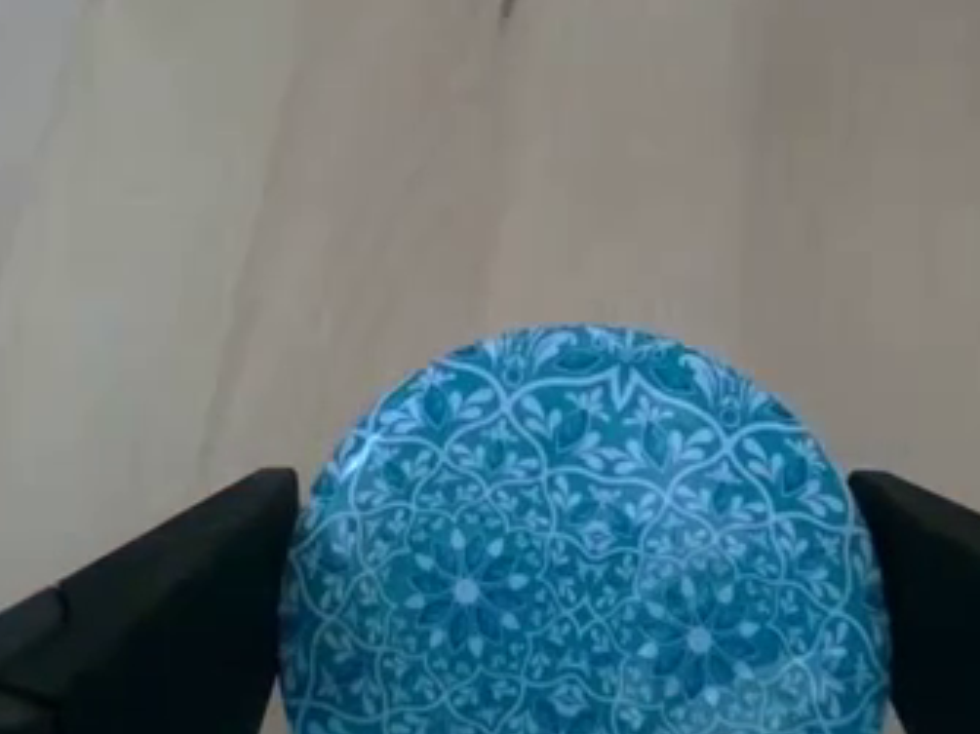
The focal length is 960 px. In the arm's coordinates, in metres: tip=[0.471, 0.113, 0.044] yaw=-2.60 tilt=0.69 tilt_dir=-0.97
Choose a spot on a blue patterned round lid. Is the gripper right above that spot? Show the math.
Blue patterned round lid: at (589, 592)
Going straight down, the gripper lands at: (585, 513)
Offset right in the image ≈ 0.000 m
Offset up in the image ≈ -0.009 m
Image right, in the arm's axes = (cos(yaw), sin(yaw)) = (cos(-2.60), sin(-2.60)) = (-0.857, -0.516)
Image up, in the arm's axes = (-sin(yaw), cos(yaw)) = (0.516, -0.857)
Move = offset right · image right + offset up · image up = 0.000 · (-0.857, -0.516) + (-0.009) · (0.516, -0.857) = (-0.005, 0.008) m
Target = tip + move = (0.471, 0.113) + (-0.005, 0.008) = (0.466, 0.121) m
Distance to move = √((-0.005)² + 0.008²) = 0.009 m
Lined up (within 0.02 m)? 0.009 < 0.02, so yes
